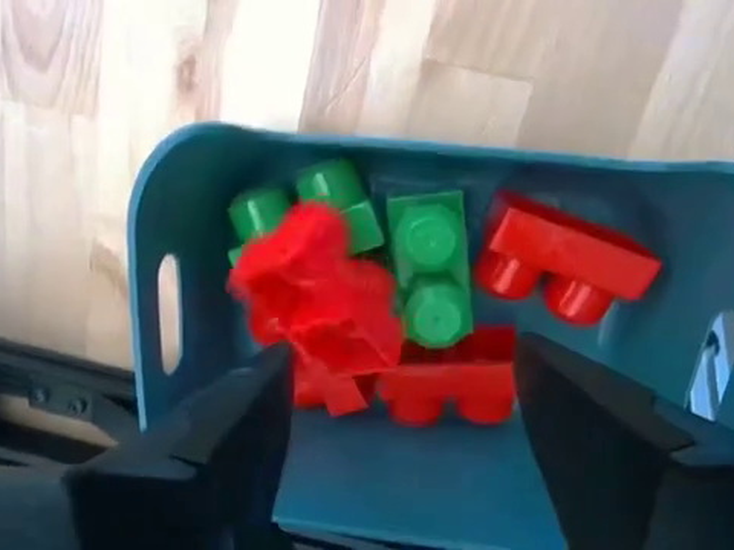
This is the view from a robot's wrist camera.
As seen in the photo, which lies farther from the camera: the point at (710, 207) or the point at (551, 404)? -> point at (710, 207)
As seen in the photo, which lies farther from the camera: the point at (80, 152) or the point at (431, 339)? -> point at (80, 152)
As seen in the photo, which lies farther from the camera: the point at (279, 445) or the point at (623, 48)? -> point at (623, 48)
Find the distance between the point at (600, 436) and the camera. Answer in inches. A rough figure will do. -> 3
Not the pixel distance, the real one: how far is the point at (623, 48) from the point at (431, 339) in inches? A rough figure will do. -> 6
